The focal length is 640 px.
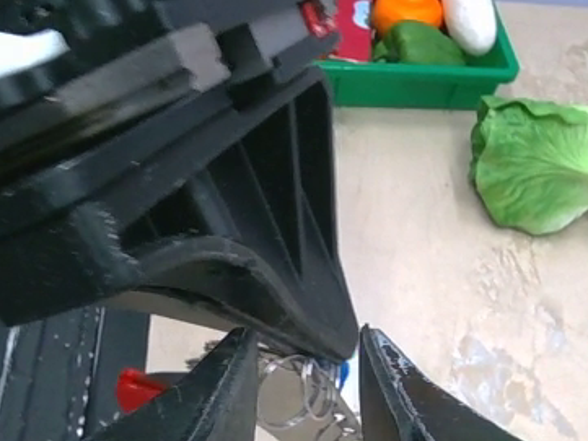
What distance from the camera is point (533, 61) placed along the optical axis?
0.771 meters

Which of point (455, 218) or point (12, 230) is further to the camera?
point (455, 218)

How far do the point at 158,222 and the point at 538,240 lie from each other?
55.8cm

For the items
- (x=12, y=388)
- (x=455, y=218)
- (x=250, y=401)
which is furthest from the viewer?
(x=455, y=218)

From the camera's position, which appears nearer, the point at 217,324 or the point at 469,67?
the point at 217,324

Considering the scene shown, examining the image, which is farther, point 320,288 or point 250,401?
point 320,288

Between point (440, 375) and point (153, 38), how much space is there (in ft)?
1.569

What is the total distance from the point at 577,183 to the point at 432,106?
18.4cm

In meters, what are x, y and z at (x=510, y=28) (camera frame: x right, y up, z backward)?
(0.271, 0.239, -0.807)

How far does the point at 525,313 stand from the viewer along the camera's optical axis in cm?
55.5

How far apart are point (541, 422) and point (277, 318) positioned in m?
0.422

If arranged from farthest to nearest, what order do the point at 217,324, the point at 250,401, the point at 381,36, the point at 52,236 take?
the point at 381,36 → the point at 217,324 → the point at 250,401 → the point at 52,236

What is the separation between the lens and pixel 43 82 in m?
0.078

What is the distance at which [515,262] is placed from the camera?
1.927 feet

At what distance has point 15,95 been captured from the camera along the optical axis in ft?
0.252

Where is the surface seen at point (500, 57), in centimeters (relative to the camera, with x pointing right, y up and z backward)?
(21.8, 17.0, -67.8)

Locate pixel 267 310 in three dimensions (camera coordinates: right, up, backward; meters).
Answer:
(-0.006, -0.020, -0.144)

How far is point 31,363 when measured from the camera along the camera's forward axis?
48.5 centimetres

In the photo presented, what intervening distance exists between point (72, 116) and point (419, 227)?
0.544 metres

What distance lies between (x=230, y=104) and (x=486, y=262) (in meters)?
0.508

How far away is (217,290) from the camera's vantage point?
0.432ft

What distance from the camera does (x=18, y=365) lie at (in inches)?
19.00

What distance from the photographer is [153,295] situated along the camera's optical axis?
0.130 m
